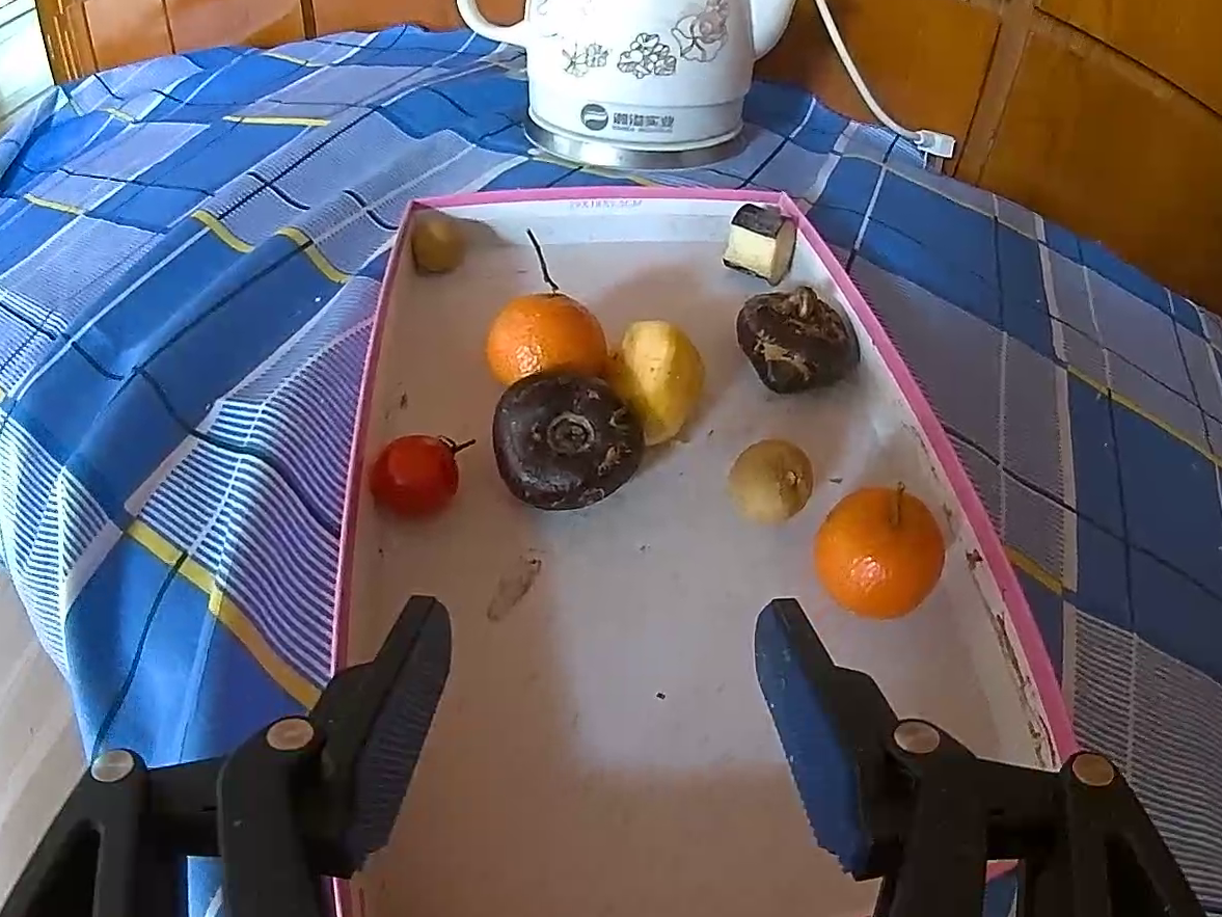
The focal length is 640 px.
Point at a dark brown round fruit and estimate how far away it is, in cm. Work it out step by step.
Position in the image: (567, 440)
Edge pixels: (492, 440), (643, 440)
Size in the image = 643 - 492 = 151 px
True size ≈ 4.6 cm
Distance = focal length · true size / size in the image = 640 · 4.6 / 151 = 19.5 cm
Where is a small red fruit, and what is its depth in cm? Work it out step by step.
Position in the image: (411, 478)
Edge pixels: (414, 516), (424, 435)
Size in the image = √((424 - 414)² + (516 - 435)²) = 82 px
True size ≈ 2.5 cm
Distance = focal length · true size / size in the image = 640 · 2.5 / 82 = 19.5 cm
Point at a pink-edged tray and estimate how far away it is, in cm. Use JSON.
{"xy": [602, 830], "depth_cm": 13.9}
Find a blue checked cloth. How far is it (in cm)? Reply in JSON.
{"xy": [140, 299], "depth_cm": 26.4}
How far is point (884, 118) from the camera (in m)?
0.388
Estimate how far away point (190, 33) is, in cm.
69.5
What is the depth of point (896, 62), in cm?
41.3
